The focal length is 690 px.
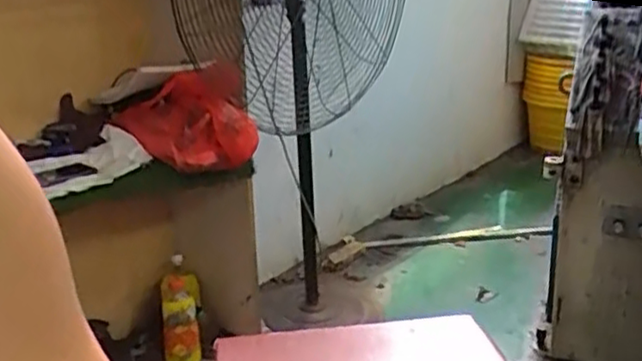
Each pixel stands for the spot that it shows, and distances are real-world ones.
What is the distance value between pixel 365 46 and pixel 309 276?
2.416ft

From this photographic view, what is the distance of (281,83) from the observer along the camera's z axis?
168.7 centimetres

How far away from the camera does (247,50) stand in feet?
5.435

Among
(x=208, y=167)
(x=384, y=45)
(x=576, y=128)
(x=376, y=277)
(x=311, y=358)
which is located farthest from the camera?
(x=376, y=277)

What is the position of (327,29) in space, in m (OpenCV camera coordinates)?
(0.017, -0.391, 1.773)

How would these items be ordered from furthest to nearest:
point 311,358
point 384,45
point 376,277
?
point 376,277 > point 384,45 > point 311,358

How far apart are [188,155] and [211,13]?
33.5 cm

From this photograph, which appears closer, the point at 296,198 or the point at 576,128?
the point at 576,128

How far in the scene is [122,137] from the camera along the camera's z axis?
5.153ft

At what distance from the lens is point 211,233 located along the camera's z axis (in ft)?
5.903

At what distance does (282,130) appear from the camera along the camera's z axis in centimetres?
172.1

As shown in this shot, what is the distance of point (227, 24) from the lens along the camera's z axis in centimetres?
152.8

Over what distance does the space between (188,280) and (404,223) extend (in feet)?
4.404

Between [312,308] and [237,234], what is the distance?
0.452 metres

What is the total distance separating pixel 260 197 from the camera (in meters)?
2.089

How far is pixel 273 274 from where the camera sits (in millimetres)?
2241

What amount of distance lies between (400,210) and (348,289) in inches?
29.16

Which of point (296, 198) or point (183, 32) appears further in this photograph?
point (296, 198)

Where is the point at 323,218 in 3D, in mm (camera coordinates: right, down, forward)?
(9, 157, 2815)

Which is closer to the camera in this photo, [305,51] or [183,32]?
[183,32]

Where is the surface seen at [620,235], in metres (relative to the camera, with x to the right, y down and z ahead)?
(0.696, 0.127, 1.595)

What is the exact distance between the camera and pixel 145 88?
1603 mm

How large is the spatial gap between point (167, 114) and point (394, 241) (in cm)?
137.3
